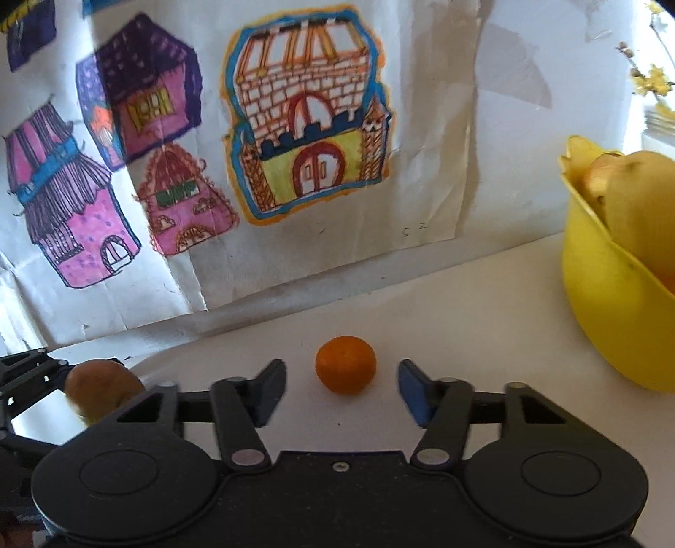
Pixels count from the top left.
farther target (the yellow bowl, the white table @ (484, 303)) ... the white table
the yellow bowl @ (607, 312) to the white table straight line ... 9 centimetres
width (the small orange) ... 3 centimetres
